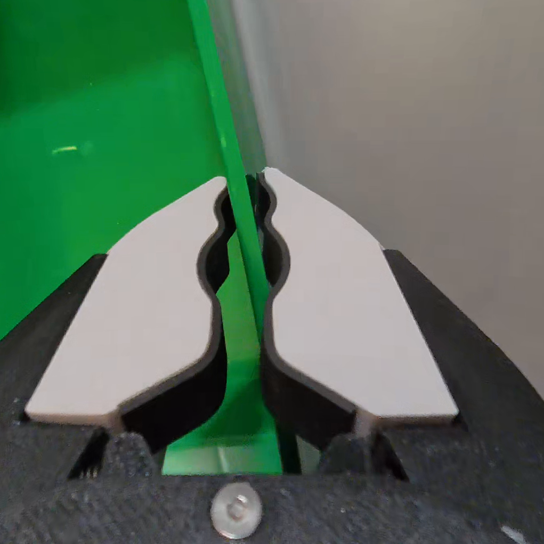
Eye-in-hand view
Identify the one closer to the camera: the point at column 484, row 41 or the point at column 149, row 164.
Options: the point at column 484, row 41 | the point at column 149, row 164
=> the point at column 484, row 41
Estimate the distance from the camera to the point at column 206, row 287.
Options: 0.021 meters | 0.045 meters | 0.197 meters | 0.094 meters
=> 0.094 meters
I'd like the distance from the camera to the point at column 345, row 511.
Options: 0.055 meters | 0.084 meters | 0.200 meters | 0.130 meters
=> 0.055 meters
